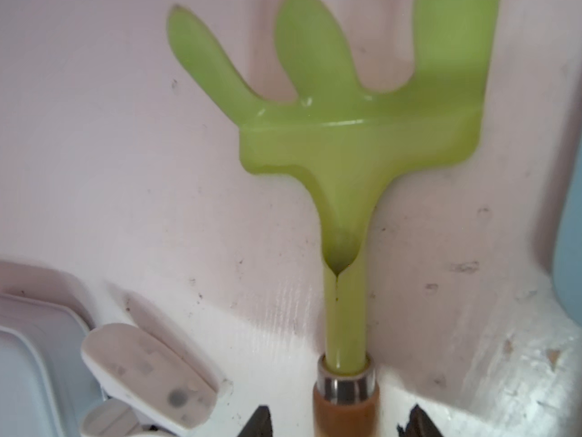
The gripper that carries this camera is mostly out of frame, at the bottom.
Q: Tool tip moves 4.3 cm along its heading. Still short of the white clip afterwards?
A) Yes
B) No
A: B
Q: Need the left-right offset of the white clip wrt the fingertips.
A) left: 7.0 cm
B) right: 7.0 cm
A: A
